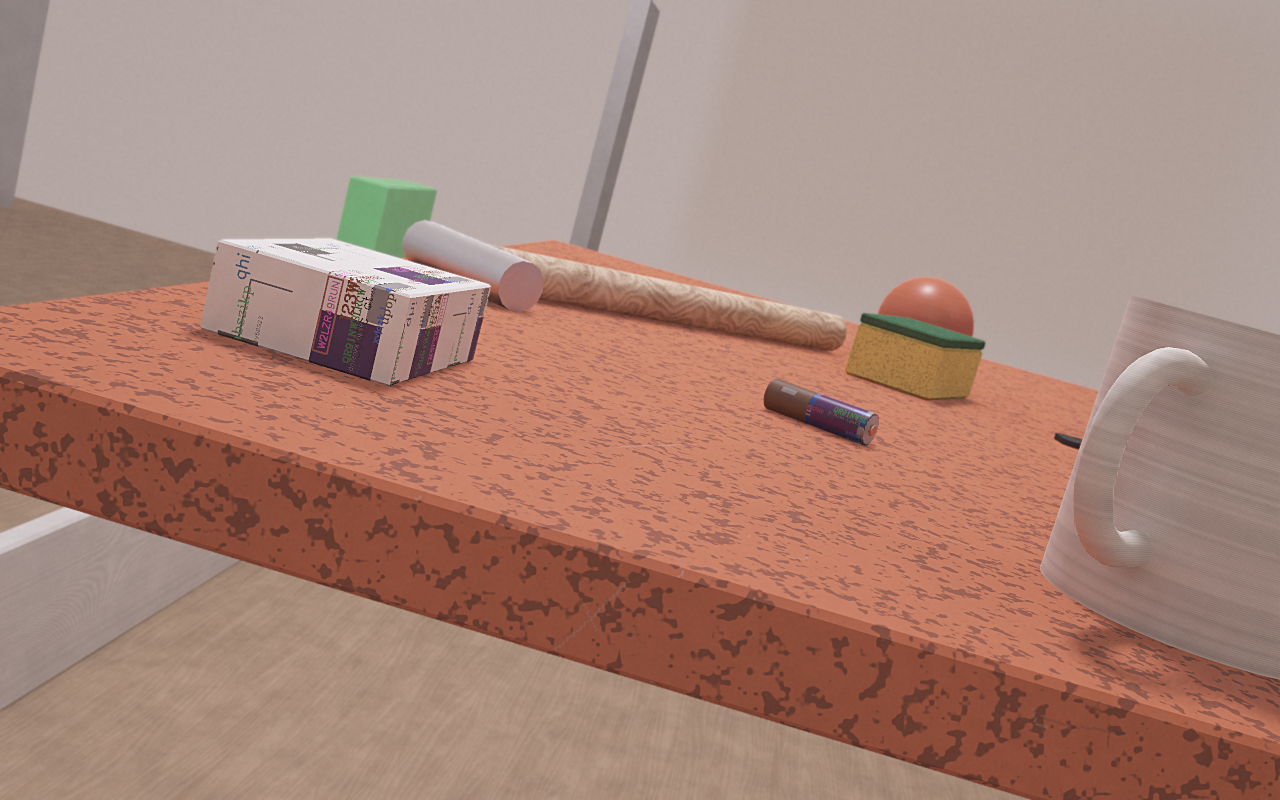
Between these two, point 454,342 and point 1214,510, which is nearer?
point 1214,510

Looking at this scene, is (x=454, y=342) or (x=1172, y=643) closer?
(x=1172, y=643)

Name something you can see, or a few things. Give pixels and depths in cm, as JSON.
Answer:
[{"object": "mug", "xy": [1180, 489], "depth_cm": 35.6}, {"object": "battery", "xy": [821, 411], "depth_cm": 55.4}]

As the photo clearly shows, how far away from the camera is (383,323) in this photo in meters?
0.413

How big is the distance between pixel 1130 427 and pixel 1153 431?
0.033 metres

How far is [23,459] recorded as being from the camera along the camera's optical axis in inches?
12.67

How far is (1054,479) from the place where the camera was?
1.962 ft

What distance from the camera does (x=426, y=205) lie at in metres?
2.774

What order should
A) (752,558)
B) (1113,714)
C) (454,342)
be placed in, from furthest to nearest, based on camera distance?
1. (454,342)
2. (752,558)
3. (1113,714)

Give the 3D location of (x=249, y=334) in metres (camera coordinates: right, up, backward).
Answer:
(-0.126, 0.021, -0.422)

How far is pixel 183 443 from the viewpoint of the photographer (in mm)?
316

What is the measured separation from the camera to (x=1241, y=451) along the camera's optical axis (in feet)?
1.140

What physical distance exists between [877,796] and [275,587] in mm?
978

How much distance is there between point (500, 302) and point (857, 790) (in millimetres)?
1435

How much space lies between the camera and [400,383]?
42.6cm

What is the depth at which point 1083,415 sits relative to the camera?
3.058 feet

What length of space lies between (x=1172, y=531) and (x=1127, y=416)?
0.146 ft

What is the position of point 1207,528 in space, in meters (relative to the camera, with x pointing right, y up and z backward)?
(0.153, -0.035, -0.352)
